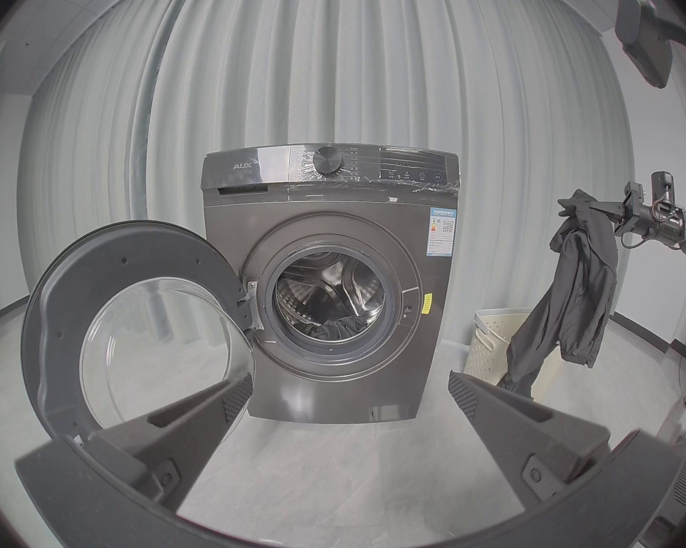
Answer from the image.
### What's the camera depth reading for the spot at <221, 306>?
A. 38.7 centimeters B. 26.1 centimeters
A

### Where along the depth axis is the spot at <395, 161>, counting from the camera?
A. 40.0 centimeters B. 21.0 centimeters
A

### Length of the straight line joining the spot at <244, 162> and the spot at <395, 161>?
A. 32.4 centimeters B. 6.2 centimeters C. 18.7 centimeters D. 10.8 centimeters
A

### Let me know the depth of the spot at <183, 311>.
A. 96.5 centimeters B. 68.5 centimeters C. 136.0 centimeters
A

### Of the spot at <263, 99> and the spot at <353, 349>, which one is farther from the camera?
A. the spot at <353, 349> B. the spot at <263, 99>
B

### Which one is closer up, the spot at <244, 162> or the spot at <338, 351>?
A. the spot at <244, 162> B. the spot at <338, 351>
A

